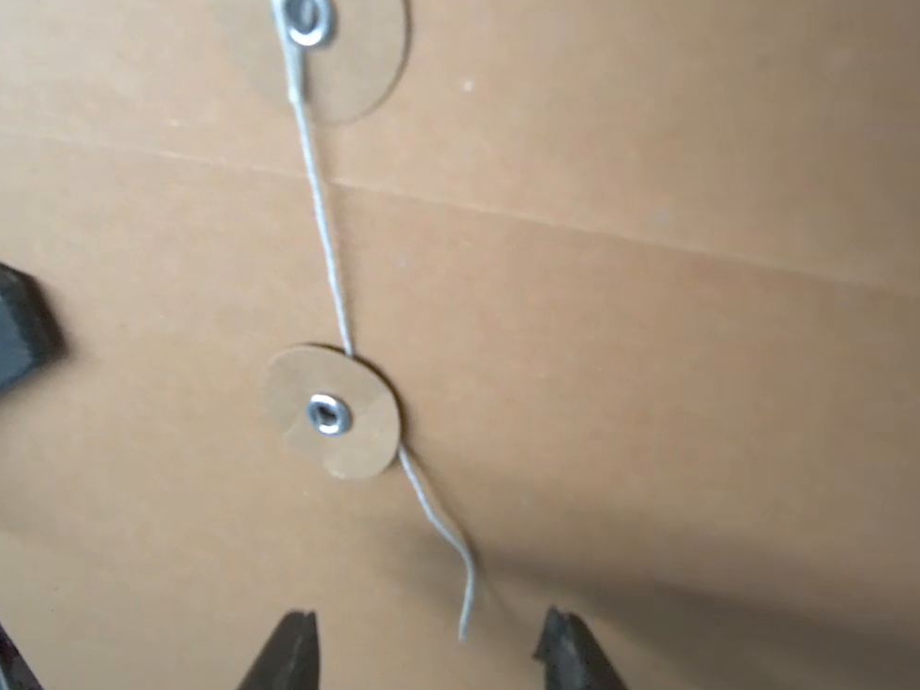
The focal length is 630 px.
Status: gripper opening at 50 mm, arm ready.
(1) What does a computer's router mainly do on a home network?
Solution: Directs data between devices and the internet
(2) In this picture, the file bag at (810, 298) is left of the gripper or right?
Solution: Right.
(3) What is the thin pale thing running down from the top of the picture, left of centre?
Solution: A string
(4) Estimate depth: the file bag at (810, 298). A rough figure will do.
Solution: ~7 centimeters.
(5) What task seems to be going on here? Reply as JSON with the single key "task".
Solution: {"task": "handling the string closure on a brown envelope"}
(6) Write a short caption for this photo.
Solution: String-tie closure on brown paper envelope
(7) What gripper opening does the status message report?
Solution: 50 mm
